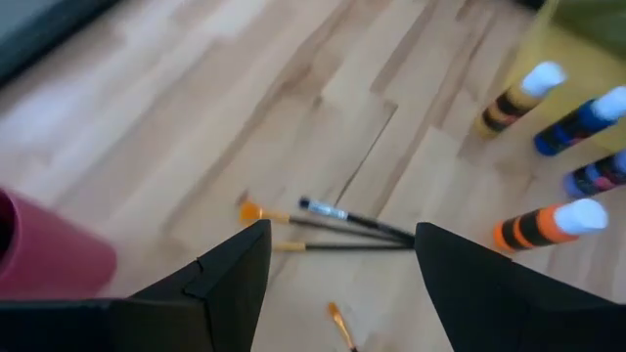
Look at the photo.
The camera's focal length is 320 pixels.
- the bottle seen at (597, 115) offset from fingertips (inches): right by 10.7 / up by 0.3 / forward by 8.8
